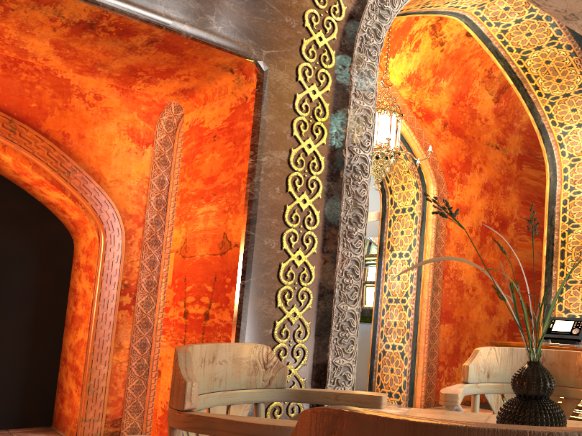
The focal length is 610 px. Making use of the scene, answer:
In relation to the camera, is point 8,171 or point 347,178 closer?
point 347,178

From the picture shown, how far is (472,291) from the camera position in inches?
356

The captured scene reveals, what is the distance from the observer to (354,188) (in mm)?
3935

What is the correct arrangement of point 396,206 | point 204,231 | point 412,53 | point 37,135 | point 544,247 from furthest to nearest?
point 396,206, point 412,53, point 544,247, point 37,135, point 204,231

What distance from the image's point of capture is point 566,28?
18.7 feet

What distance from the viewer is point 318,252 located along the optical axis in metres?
3.87

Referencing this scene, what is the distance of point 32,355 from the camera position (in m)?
6.84

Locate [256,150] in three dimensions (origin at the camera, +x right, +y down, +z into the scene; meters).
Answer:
(-0.19, -0.39, 3.73)

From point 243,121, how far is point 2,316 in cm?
407

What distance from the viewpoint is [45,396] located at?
686cm

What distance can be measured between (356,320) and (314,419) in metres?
3.07

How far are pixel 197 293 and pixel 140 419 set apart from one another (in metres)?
2.94

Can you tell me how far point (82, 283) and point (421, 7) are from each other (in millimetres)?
4219

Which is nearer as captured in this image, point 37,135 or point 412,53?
point 37,135

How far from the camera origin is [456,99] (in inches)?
355

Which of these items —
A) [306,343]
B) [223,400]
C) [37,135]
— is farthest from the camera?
[37,135]

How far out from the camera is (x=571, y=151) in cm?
663

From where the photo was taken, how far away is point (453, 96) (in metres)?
8.97

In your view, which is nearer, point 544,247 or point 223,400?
point 223,400

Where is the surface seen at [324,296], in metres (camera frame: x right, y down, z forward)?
(0.21, 0.49, 3.86)

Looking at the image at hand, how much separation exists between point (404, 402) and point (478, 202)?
127 inches

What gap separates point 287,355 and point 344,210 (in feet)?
3.10

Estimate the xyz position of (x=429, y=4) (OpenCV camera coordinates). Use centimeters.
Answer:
(123, -197, 563)
